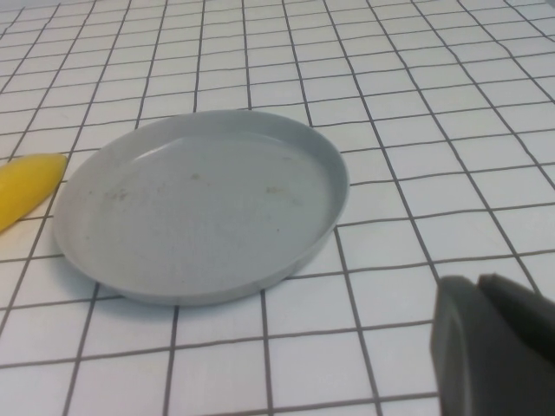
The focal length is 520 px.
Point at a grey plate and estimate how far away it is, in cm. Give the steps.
Pixel: (200, 209)
Edge pixels: (53, 232), (348, 185)
Size in pixels = √((348 - 53)² + (232 - 185)²) = 299 px
Actual size ≈ 18.9 cm
Distance = focal length · actual size / size in pixels = 520 · 18.9 / 299 = 32.9 cm
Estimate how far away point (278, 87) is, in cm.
47.6
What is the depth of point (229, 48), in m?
0.54
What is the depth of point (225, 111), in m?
0.42
